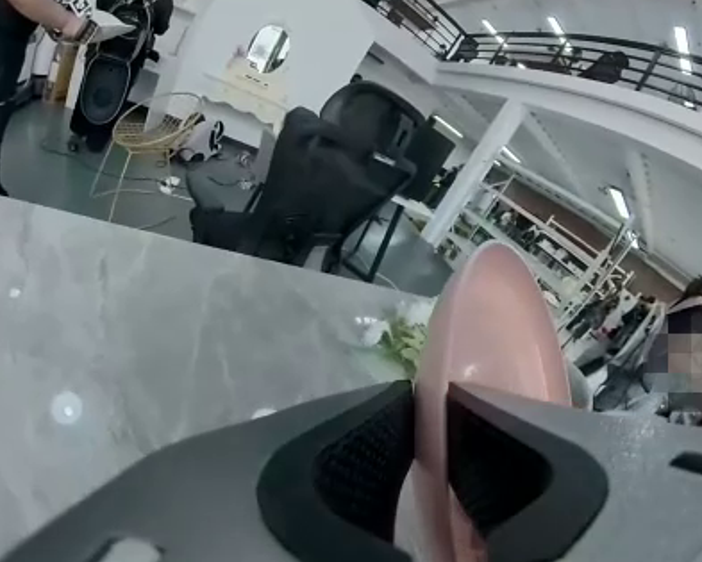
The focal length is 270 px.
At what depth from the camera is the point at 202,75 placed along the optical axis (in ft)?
7.77

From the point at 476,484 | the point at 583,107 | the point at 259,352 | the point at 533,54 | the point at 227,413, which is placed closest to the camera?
the point at 476,484

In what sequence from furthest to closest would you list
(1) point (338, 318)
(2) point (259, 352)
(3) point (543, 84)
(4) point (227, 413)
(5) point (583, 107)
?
1. (3) point (543, 84)
2. (5) point (583, 107)
3. (1) point (338, 318)
4. (2) point (259, 352)
5. (4) point (227, 413)

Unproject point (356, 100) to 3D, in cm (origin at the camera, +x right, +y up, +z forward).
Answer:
(-0.7, 44.9, 59.8)

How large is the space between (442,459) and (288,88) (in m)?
3.63

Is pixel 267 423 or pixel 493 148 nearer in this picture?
pixel 267 423

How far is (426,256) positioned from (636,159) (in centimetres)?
310.7

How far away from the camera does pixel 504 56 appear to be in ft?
9.63

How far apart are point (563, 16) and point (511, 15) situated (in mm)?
1028

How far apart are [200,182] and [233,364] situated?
30.44 inches

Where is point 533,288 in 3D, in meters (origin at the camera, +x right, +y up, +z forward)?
(0.138, -0.008, 0.176)

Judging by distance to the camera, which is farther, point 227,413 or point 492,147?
point 492,147

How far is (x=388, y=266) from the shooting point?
104.93 inches

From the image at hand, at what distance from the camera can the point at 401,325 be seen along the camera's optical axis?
0.51 m

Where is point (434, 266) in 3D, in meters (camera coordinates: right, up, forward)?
(1.042, 0.173, 3.263)

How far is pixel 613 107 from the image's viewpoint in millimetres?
1497

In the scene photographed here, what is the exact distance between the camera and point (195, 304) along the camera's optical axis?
42.0 cm

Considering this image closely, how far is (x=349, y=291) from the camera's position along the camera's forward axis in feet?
2.08

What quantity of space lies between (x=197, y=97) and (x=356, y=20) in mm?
1994

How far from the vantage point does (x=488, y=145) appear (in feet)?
9.61

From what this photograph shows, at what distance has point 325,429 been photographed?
0.248ft

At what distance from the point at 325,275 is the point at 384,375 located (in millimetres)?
276

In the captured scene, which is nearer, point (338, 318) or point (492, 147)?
point (338, 318)
